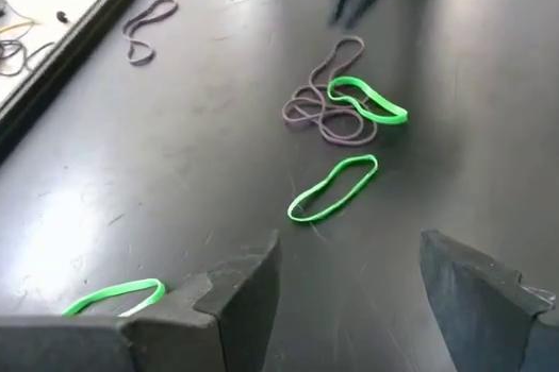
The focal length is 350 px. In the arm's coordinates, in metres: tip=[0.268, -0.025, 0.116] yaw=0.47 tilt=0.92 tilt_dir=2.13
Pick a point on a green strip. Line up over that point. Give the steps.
Green strip: pixel (363, 158)
Where the gripper would land: (360, 320)
Gap right in the picture ≈ 0.010 m
Gap up in the picture ≈ 0.117 m
Picture right, in the arm's axes = (cos(yaw), sin(yaw)) = (cos(0.47), sin(0.47)) = (0.892, 0.453)
Picture up, in the arm's axes = (-sin(yaw), cos(yaw)) = (-0.453, 0.892)
Move = gap right × picture right + gap up × picture up = 0.010 × (0.892, 0.453) + 0.117 × (-0.453, 0.892) = (-0.044, 0.109) m
Goal = tip + move = (0.268, -0.025) + (-0.044, 0.109) = (0.224, 0.084) m
Length of the move = √((-0.044)² + 0.109²) = 0.118 m
Lined up to begin with (within 0.02 m)? 0.118 ≥ 0.02, so no
